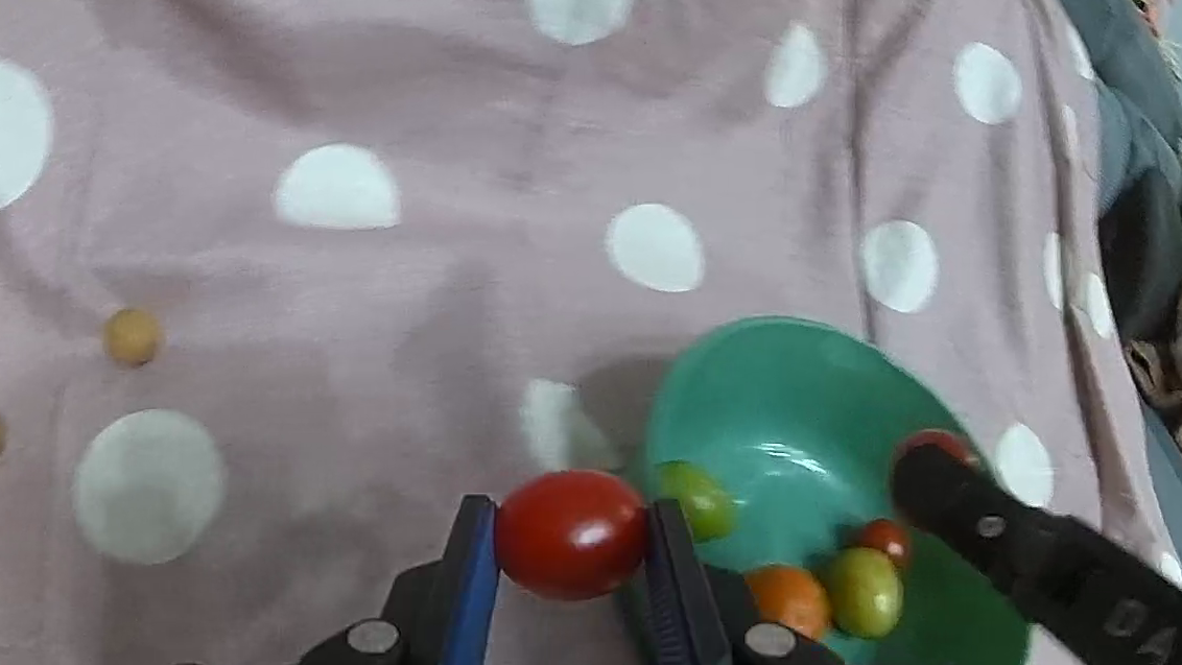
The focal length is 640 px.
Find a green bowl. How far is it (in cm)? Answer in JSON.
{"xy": [795, 411], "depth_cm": 31.2}
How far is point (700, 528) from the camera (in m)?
0.264
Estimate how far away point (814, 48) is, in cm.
42.8
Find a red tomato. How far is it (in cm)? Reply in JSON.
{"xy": [574, 529], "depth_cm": 11.1}
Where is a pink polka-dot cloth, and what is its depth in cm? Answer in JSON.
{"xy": [452, 48], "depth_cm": 31.0}
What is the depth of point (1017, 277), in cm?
43.2
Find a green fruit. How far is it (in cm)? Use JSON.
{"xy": [865, 586], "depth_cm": 25.9}
